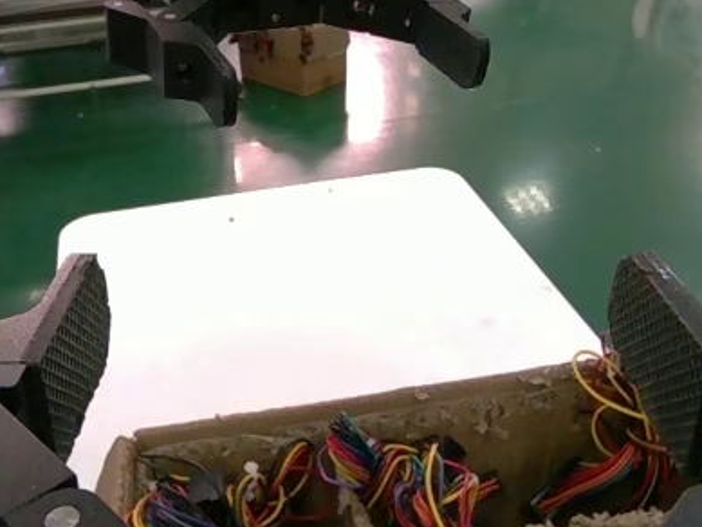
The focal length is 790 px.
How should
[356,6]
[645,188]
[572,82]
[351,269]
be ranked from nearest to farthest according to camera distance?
1. [356,6]
2. [351,269]
3. [645,188]
4. [572,82]

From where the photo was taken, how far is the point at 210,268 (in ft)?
3.112

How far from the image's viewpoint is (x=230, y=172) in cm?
252.5

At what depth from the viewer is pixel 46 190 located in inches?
94.13

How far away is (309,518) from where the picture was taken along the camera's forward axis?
0.399 metres

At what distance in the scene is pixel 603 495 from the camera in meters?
0.417

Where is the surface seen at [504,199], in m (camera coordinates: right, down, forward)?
(0.459, -0.196, 2.411)

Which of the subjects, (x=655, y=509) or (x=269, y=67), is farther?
(x=269, y=67)

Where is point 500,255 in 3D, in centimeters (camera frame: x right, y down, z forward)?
(18.2, -1.1, 98.1)

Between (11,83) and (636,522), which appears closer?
(636,522)

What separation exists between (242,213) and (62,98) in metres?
2.278

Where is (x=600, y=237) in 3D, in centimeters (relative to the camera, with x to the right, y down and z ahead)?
(69.2, -7.5, 224.5)

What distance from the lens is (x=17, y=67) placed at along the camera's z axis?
132.99 inches

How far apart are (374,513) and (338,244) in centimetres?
63.1

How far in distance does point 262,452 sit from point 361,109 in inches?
103.28

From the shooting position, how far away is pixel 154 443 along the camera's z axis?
39.3 cm

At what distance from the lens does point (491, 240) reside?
1008 millimetres

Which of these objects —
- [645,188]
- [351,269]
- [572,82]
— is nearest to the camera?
[351,269]

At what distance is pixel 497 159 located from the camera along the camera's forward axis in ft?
8.563

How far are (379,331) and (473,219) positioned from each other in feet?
0.890

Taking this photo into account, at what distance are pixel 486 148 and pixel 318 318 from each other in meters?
1.922

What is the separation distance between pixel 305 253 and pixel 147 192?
1.560 metres

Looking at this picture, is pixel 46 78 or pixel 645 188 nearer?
pixel 645 188
